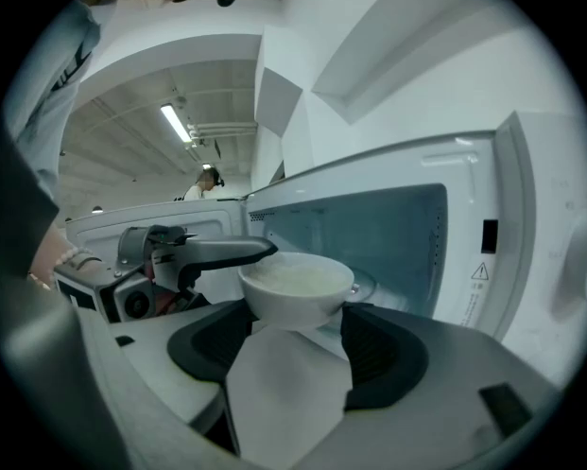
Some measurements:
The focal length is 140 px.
Prompt: Give me the range from the camera to the point at [389, 263]. Report lengths in m.
Response: 0.315m

Prompt: Which of the point at [189, 200] and the point at [348, 145] is the camera farther from?
Response: the point at [348, 145]

Prompt: Next: depth of the point at [255, 338] minus depth of the point at [293, 200]. Report lengths in m.
Response: 0.046m

Prompt: How much distance separates the camera from the point at [245, 214] (m)?
Response: 0.263m

Prompt: So how far away from us is the point at [225, 213] in this picture (m)?
Response: 0.242m

Prompt: Tell me the distance between the point at [293, 200] and the point at [189, 200]. Report lengths in m.
Response: 0.181m

Prompt: For the log: distance between the point at [255, 338] and the point at [348, 145] (m)?
Response: 0.643m

